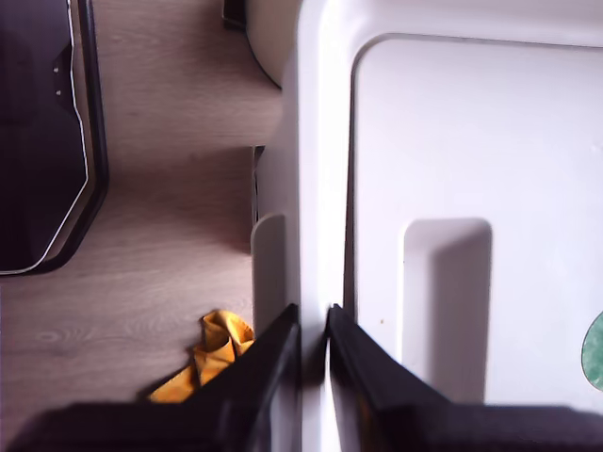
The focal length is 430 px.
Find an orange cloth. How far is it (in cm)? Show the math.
Position in the image: (227, 336)
Edge pixels: (149, 398), (241, 319)
Apparent span = sqrt((241 - 149)^2 + (398 - 319)^2) = 121 px
True span: about 21.9 cm
Distance = focal length * true span / apparent span = 430 * 21.9 / 121 = 77.8 cm
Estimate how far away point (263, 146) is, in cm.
77.4
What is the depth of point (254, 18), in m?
0.698
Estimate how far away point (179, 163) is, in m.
0.764
